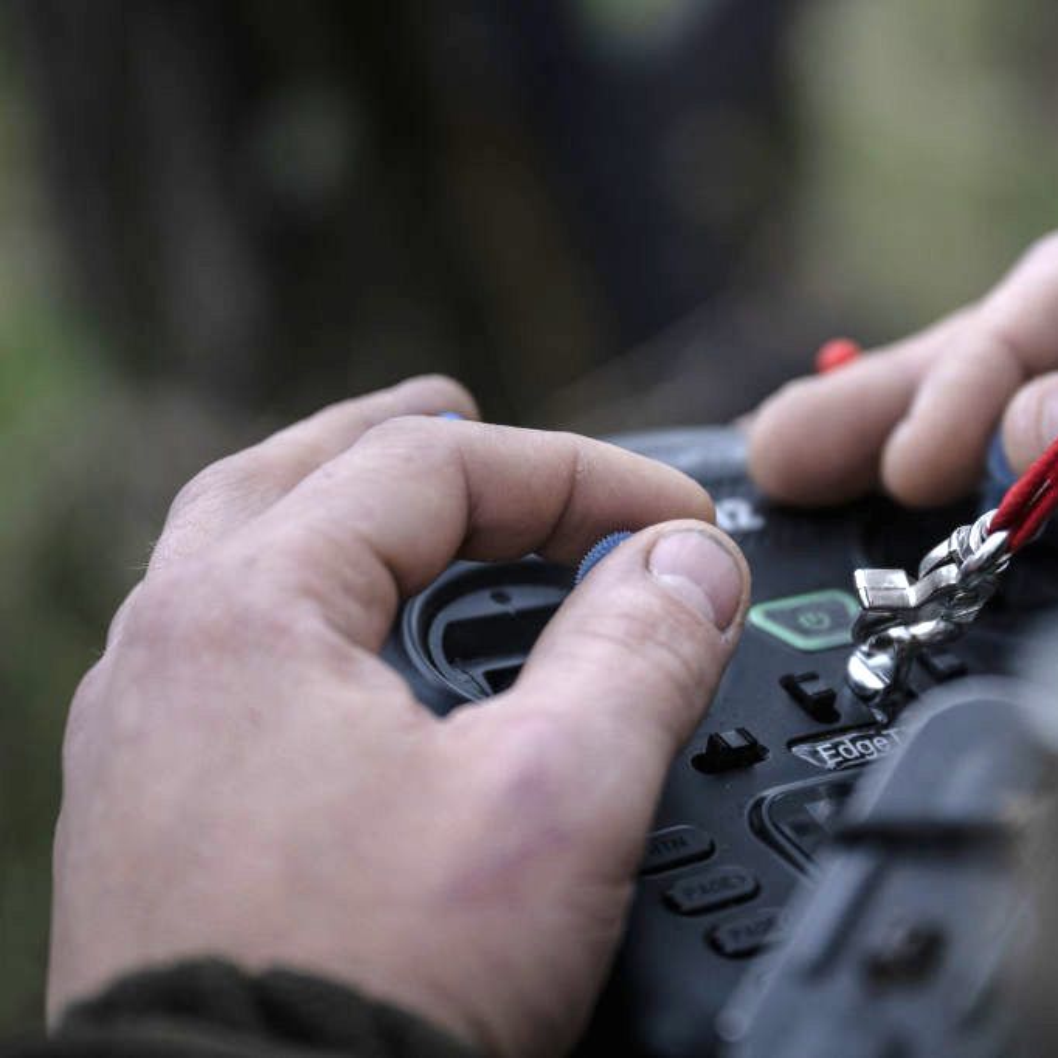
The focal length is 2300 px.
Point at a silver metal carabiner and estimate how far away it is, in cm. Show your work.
Location: (922, 605)
Edge pixels: (849, 678), (1001, 531)
Size in the image = sqrt((1001 - 849)^2 + (678 - 531)^2) = 211 px
Actual size ≈ 4.4 cm
Depth = focal length * actual size / size in the image = 2300 * 4.4 / 211 = 48.0 cm
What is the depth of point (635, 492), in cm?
45.7
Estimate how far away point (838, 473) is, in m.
0.570
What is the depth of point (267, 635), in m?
0.397
